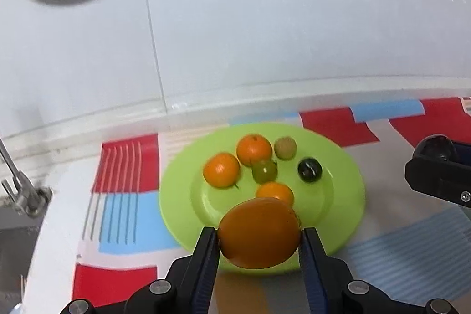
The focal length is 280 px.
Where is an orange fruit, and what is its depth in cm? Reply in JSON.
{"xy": [260, 232], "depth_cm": 10.4}
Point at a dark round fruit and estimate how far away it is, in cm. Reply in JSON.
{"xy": [308, 168], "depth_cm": 29.6}
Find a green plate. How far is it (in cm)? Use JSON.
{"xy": [329, 205], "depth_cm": 27.6}
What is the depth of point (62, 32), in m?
0.259
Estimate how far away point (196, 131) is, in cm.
36.8
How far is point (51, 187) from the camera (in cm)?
31.4
